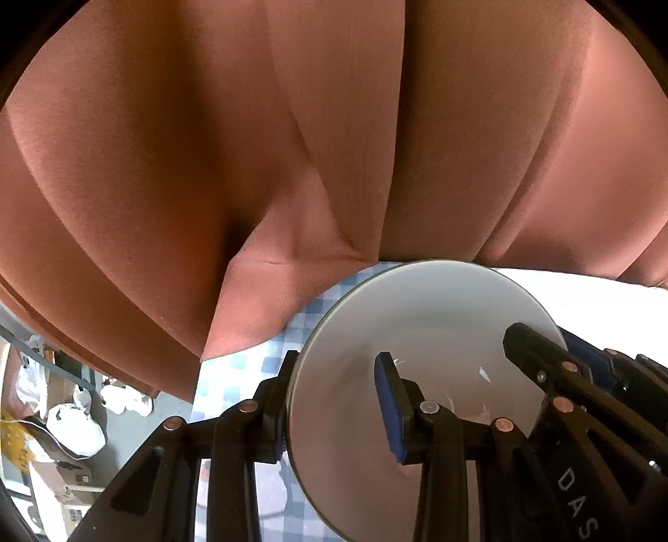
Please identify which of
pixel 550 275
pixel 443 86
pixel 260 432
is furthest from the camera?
pixel 550 275

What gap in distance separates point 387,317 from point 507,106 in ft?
0.493

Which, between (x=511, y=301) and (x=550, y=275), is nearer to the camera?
(x=511, y=301)

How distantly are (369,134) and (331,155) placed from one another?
23 mm

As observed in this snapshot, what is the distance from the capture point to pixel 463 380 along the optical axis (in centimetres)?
12.2

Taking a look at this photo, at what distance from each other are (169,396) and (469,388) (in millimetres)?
1040

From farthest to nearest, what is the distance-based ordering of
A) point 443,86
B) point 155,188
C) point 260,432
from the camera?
point 155,188 → point 443,86 → point 260,432

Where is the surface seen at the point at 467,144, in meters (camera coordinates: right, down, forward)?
(0.085, -0.095, 0.131)

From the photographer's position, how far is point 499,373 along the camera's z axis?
0.376 ft

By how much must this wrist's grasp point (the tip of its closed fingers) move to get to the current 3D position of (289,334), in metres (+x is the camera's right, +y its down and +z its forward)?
(-0.039, 0.001, 0.078)

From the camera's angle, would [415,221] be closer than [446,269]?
No

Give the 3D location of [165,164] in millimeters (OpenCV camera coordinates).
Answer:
(-137, -102, 154)

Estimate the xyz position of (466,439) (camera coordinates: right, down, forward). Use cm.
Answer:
(4.0, 4.6, 6.3)

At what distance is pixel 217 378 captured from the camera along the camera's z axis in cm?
18.7

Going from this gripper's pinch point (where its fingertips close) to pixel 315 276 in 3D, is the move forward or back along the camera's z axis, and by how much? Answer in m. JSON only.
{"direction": "forward", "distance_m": 0.060}

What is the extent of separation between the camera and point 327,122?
10.5 cm

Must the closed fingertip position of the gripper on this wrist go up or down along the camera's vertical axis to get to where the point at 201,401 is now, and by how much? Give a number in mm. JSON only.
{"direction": "down", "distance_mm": 55}

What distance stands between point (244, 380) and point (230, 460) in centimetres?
14.6

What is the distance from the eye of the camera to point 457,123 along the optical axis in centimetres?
11.7

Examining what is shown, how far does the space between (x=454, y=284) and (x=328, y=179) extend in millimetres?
88

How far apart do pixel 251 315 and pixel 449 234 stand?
188 mm

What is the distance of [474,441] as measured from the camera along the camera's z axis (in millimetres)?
61

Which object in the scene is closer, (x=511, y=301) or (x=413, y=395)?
(x=413, y=395)

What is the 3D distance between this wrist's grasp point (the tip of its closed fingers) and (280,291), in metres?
0.084

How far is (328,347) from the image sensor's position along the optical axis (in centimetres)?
10.0

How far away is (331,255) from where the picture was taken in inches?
7.36

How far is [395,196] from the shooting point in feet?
0.577
